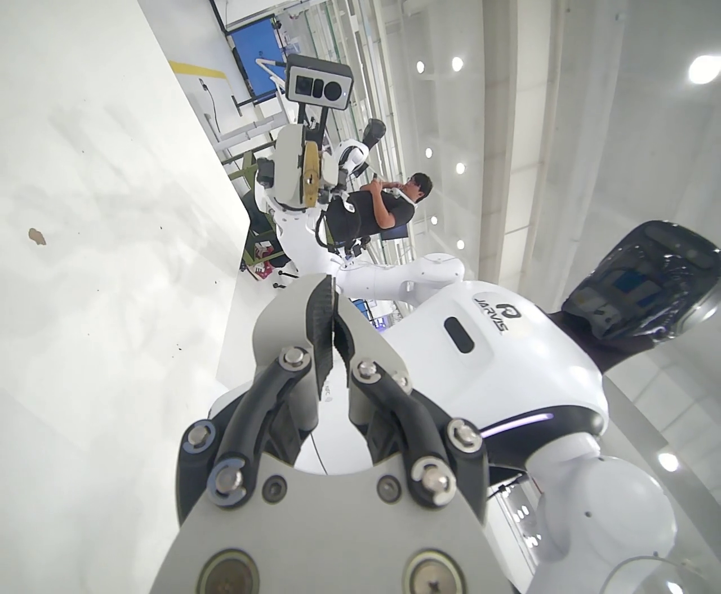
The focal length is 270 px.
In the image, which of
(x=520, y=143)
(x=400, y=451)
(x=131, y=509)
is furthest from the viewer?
(x=520, y=143)

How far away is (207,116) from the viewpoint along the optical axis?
2663 mm

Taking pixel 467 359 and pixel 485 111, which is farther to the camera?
pixel 485 111

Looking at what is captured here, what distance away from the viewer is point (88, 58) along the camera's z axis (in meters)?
0.29

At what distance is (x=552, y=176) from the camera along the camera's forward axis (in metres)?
3.44

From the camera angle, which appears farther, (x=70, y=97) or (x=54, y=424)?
(x=70, y=97)

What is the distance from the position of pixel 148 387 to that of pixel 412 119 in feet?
20.59

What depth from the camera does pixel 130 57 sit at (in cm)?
38.8

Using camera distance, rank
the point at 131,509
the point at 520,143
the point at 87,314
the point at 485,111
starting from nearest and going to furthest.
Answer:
the point at 131,509 < the point at 87,314 < the point at 520,143 < the point at 485,111

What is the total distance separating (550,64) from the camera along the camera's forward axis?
2869 millimetres

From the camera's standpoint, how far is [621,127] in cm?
234.7

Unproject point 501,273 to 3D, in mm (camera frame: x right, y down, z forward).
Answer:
(2855, -479, 4734)

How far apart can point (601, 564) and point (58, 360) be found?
51.6cm

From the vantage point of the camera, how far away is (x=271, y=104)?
14.022 ft

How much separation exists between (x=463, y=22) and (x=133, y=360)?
5406 millimetres

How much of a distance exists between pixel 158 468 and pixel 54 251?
20.4 cm

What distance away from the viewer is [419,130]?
5.08 metres

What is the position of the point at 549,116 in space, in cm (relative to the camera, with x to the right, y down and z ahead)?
(261.7, -230.9, 316.4)

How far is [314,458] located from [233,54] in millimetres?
6098

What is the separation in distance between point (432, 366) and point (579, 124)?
13.451 ft

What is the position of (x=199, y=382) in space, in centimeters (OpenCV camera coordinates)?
(-17.6, 10.3, 33.1)

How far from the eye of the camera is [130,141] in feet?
1.12
